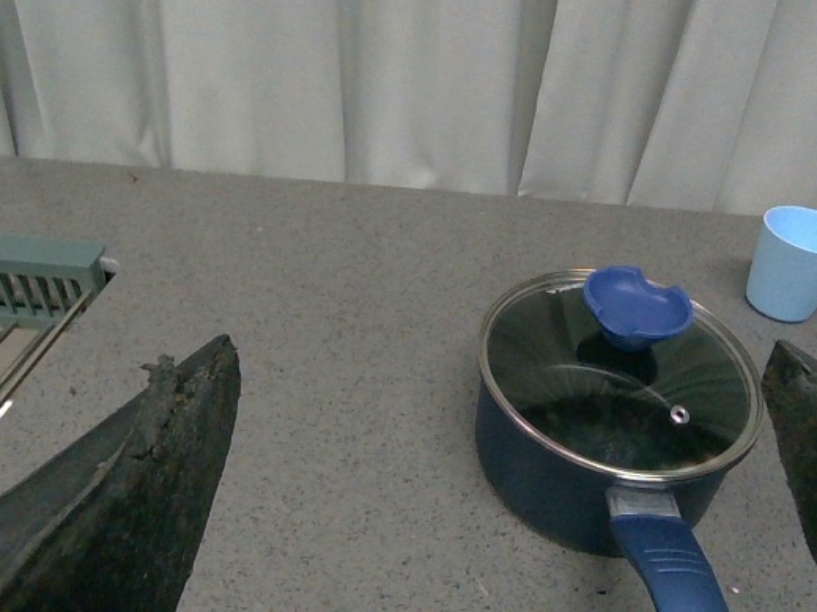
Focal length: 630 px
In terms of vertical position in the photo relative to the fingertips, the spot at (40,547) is further down.
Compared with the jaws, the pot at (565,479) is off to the right.
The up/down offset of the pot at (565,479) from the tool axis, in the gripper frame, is 8.1 inches down.
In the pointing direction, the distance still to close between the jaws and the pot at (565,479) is 5.7 inches.
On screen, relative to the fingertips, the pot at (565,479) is lower.
